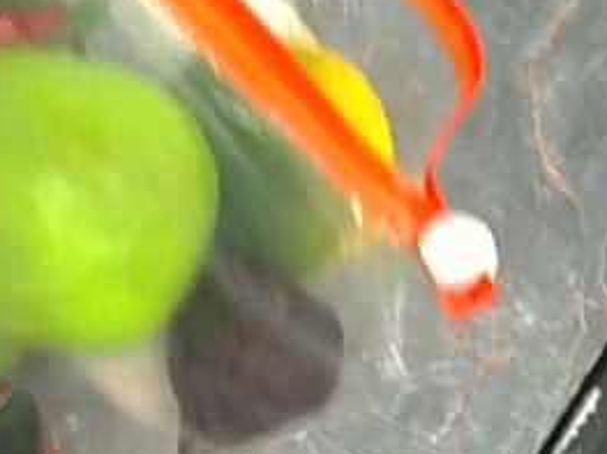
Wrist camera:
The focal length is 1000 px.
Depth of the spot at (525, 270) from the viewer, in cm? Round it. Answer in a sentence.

In camera coordinates, the spot at (525, 270) has a depth of 47 cm.

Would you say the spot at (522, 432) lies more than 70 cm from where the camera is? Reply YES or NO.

NO

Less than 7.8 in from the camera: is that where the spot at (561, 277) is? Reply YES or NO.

NO

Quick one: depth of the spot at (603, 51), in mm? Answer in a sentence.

The depth of the spot at (603, 51) is 538 mm.

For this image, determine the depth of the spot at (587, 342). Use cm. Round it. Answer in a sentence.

The spot at (587, 342) appears at a camera distance of 47 cm.

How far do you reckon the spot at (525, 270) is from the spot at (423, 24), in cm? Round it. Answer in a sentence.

Between the spot at (525, 270) and the spot at (423, 24), the distance is 13 cm.

